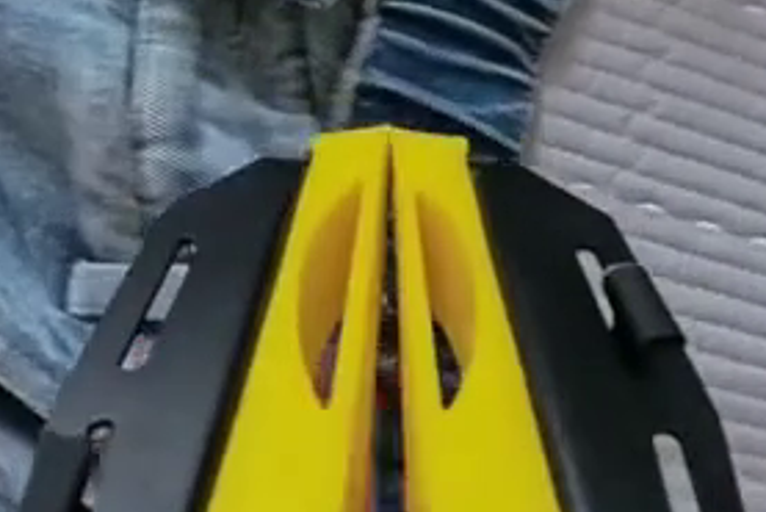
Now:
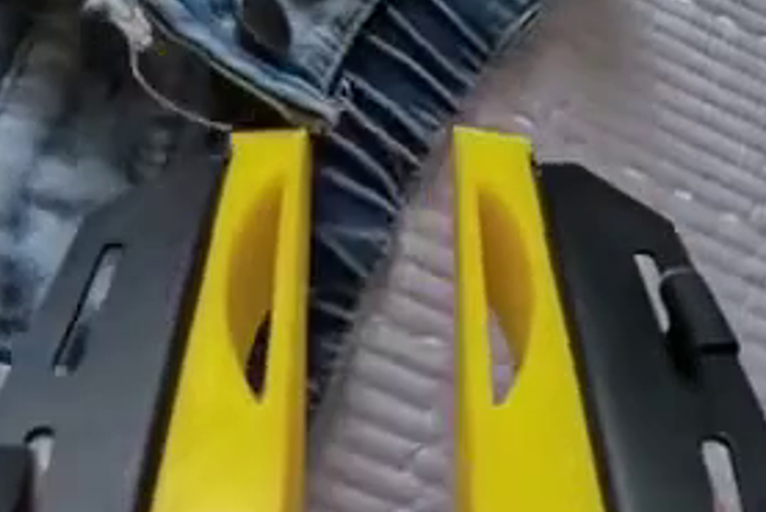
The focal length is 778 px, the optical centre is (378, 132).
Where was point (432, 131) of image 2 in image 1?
out of view
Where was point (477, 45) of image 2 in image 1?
out of view
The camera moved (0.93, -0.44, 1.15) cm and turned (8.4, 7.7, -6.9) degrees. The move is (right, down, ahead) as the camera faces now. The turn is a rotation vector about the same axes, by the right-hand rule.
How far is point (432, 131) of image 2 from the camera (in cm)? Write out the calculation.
Same point in image 1: out of view, so can't triangulate
Depth by eye ≈ 22.6 cm
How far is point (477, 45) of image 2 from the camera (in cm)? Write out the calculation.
Same point in image 1: out of view, so can't triangulate
Depth by eye ≈ 23.3 cm
